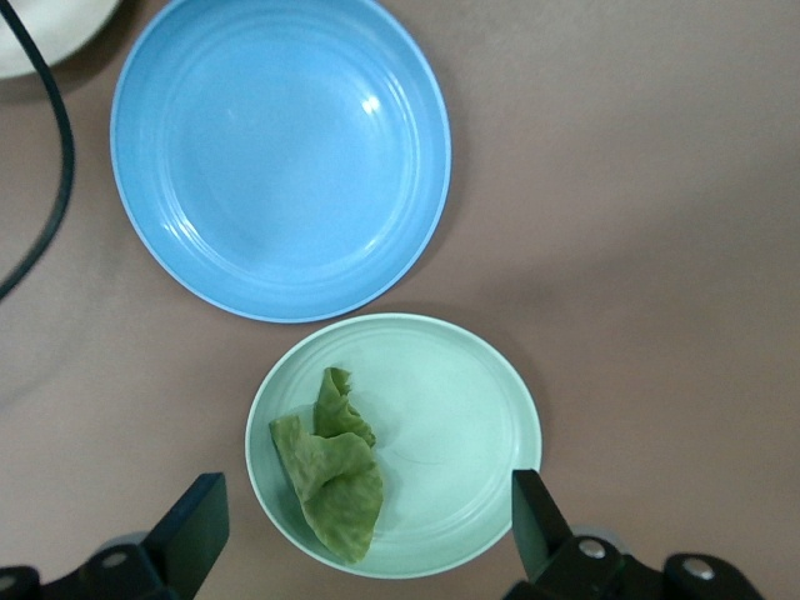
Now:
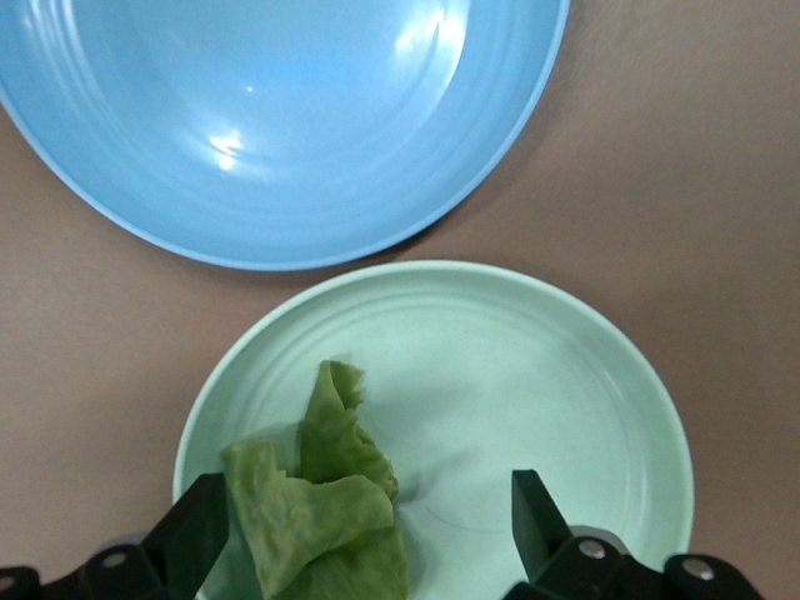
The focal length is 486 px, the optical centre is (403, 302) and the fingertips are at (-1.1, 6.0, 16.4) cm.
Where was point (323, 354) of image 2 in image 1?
[326, 363]
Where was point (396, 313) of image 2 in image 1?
[368, 338]
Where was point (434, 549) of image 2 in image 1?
[399, 474]
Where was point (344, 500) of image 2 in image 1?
[342, 446]
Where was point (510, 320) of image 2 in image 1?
[434, 339]
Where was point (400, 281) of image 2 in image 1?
[368, 323]
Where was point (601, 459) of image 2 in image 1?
[494, 417]
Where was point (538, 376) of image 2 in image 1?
[453, 371]
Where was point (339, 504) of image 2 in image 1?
[340, 449]
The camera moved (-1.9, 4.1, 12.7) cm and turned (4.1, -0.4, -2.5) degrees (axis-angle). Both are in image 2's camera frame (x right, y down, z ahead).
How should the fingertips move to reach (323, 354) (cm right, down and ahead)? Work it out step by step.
Same point in image 1: (326, 363)
Lens distortion: small
Corrected for the turn = (326, 363) rotated by (-4.1, 0.4, 2.5) degrees = (325, 395)
Shift in y = 395 - 354 = 41 px
Pixels from centre = 395 - 302 = 93 px
Depth = (focal length * move down - pixels from centre * move ahead) / shift = (486 * 4.1 - 93 * 12.7) / 41 = (1992.6 - 1181.1) / 41 = 811.5 / 41 = 19.8 cm
Right of the camera = (x - centre x) * depth / focal length = (323 - 403) * 19.8 / 486 = -3.3 cm
Down from the camera = (y - centre y) * depth / focal length = (354 - 302) * 19.8 / 486 = 2.1 cm
From the fingertips = (right, down, depth) - fingertips = (-3.3, 2.1, 19.8) - (-1.1, 6.0, 16.4) = (-2.2, -3.9, 3.4) cm
Would the fingertips close on that exact spot? no
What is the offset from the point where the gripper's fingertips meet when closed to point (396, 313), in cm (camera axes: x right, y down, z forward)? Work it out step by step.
Same point in image 1: (368, 338)
Lens distortion: small
Corrected for the turn = (368, 338) rotated by (-4.1, 0.4, 2.5) degrees = (369, 372)
Shift in y = 372 - 313 = 59 px
Pixels from centre = 372 - 302 = 70 px
Depth = (focal length * move down - pixels from centre * move ahead) / shift = (486 * 4.1 - 70 * 12.7) / 59 = (1992.6 - 889) / 59 = 1103.6 / 59 = 18.7 cm
Right of the camera = (x - centre x) * depth / focal length = (396 - 403) * 18.7 / 486 = -0.3 cm
Down from the camera = (y - centre y) * depth / focal length = (313 - 302) * 18.7 / 486 = 0.4 cm
From the fingertips = (right, down, depth) - fingertips = (-0.3, 0.4, 18.7) - (-1.1, 6.0, 16.4) = (0.8, -5.6, 2.3) cm
Would the fingertips close on that exact spot? no
